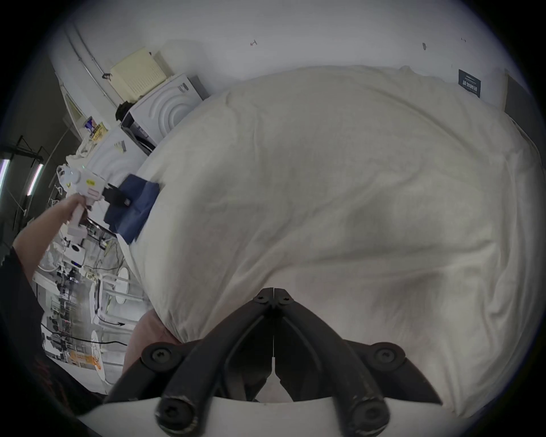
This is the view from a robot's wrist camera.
what is distance of the spot at pixel (206, 329) to the camera
Answer: 17.2 cm
How far from the spot at pixel (408, 193) is the spot at pixel (359, 288)?
Answer: 13.9 cm
Which one is more distant from the lens: the spot at pixel (364, 171) or the spot at pixel (359, 288)?
Answer: the spot at pixel (364, 171)
